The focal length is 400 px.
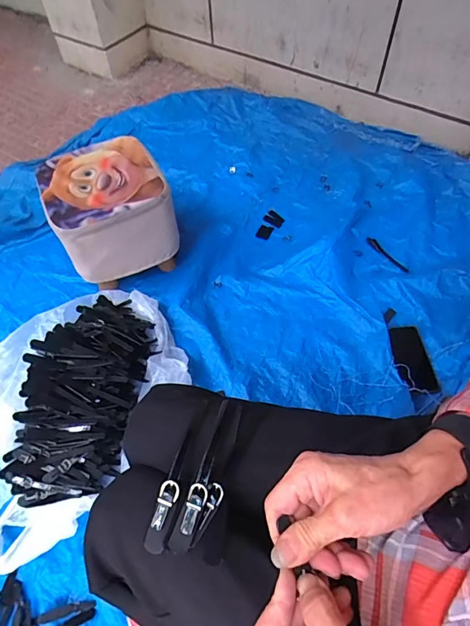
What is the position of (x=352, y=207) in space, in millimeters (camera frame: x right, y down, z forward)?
(340, -305, 1162)

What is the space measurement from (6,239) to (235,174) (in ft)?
2.300

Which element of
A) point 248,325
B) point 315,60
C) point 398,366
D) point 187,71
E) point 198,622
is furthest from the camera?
point 187,71

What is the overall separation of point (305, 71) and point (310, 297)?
87.8 cm

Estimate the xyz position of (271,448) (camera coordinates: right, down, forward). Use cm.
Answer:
(3.6, 13.4, 39.9)

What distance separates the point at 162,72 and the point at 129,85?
14.4cm

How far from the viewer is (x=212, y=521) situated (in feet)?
1.188

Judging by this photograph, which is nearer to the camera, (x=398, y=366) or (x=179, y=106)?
(x=398, y=366)

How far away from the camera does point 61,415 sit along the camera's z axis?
74.8 centimetres

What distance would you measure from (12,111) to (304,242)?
1311mm

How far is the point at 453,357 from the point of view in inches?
35.17

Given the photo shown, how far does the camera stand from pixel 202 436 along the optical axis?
0.409 m

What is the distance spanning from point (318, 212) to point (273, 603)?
1045mm

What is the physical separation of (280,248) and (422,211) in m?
0.429

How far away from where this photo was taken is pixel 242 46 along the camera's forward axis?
1440 mm

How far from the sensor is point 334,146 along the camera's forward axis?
1333mm

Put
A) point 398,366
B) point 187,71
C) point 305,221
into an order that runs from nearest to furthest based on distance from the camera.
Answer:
point 398,366
point 305,221
point 187,71

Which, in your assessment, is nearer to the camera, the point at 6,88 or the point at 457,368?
the point at 457,368

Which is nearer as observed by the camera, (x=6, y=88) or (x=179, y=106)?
(x=179, y=106)

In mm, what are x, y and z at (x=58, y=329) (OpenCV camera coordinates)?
(-356, 33, 812)

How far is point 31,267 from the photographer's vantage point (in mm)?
1105

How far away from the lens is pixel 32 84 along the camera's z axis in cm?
166.1

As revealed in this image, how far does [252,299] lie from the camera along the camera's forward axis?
1.003 metres
